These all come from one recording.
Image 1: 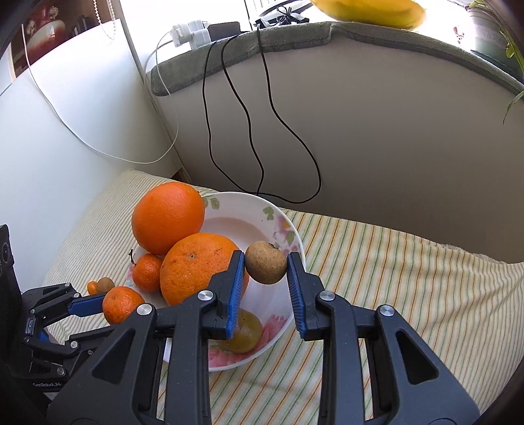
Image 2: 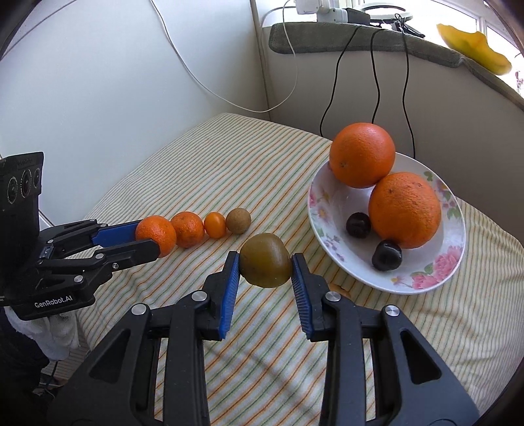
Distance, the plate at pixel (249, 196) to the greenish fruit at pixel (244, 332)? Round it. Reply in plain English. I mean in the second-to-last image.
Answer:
Approximately 5 inches.
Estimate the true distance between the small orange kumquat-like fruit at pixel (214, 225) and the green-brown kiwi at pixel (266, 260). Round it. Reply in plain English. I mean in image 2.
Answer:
Approximately 4 inches.
